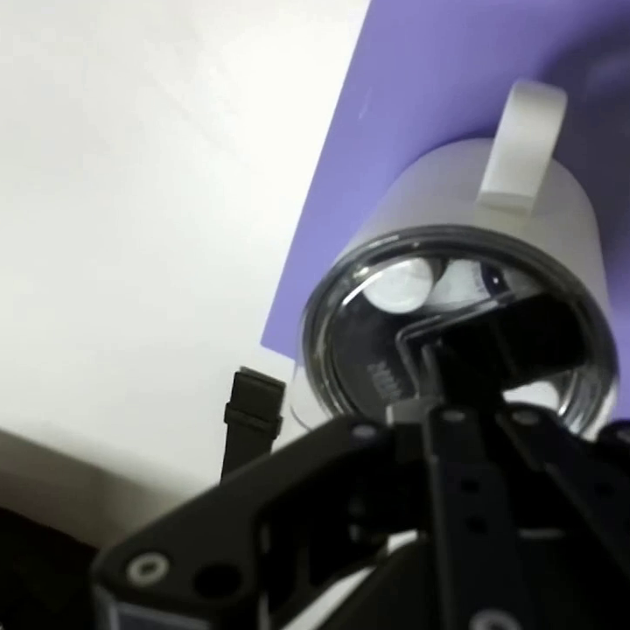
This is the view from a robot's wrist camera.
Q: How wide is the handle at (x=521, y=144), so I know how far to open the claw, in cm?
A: About 1.5 centimetres across.
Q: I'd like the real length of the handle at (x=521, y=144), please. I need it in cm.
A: 3.4 centimetres, roughly.
